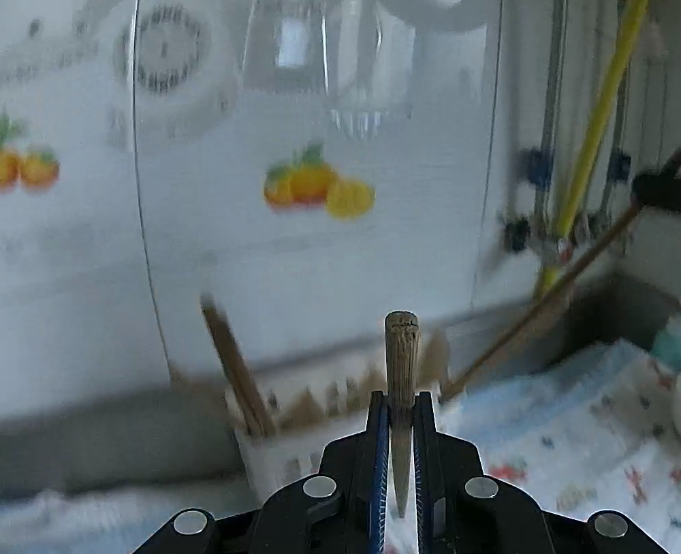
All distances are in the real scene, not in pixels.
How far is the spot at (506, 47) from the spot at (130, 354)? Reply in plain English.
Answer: About 453 mm, straight-line.
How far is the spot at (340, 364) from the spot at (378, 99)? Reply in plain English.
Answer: About 221 mm, straight-line.
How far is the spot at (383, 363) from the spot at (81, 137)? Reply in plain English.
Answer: About 301 mm, straight-line.
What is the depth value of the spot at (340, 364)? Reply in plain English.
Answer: Estimated at 330 mm.
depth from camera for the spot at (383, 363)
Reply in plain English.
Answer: Estimated at 349 mm.
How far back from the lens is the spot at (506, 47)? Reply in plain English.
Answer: 356 mm from the camera.
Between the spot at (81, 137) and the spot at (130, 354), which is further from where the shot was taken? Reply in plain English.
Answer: That's the spot at (130, 354).
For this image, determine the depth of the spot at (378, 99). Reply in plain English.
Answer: Its depth is about 330 mm.
